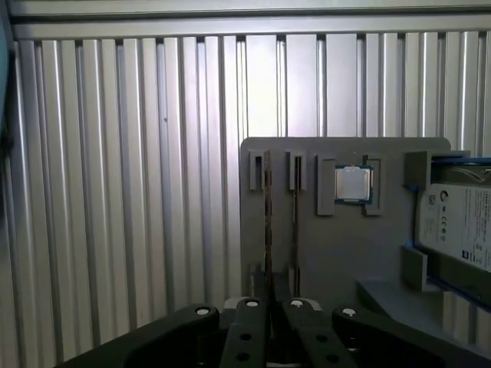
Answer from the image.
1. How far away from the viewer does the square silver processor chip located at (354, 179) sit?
29 cm.
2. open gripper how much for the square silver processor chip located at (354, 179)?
3 cm.
